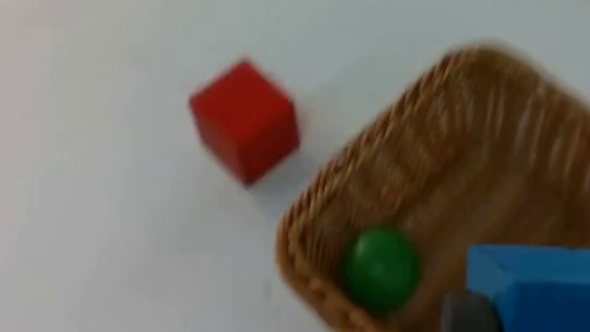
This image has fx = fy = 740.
In the real world, how wide is the green ball at (381, 268)?
Approx. 4.2 centimeters.
Planning a pinch grasp: is the cube at (242, 114) narrower than the 4 centimeters finger gap? (Y/N)
N.
Which is nearer to the camera, would you say: the green ball at (381, 268) or the basket at (483, 155)?
The green ball.
